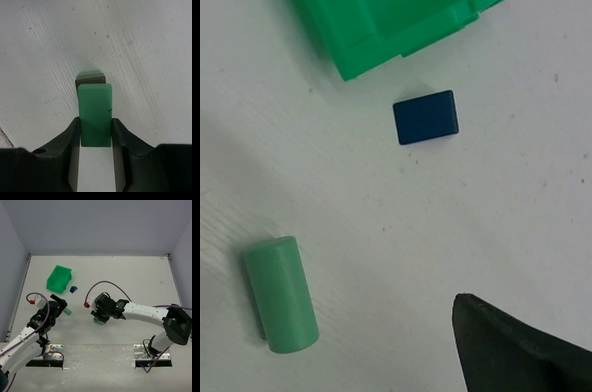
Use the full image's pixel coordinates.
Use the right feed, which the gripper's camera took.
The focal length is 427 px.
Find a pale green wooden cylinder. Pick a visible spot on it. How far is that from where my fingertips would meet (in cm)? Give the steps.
Where the fingertips would meet: pixel (320, 324), depth ≈ 14.8 cm
Pale green wooden cylinder: pixel (281, 294), depth ≈ 22.0 cm
Forward = object depth - fingertip depth = 22.0 - 14.8 = 7.2 cm
Right of the fingertips ≈ -2.4 cm
Down from the fingertips ≈ -0.3 cm
Total distance = √(forward² + right² + down²) = √(7.2² + (-2.4)² + (-0.3)²) = 7.6 cm
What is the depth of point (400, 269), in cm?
30.0
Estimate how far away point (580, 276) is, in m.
0.438
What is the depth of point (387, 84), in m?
0.291
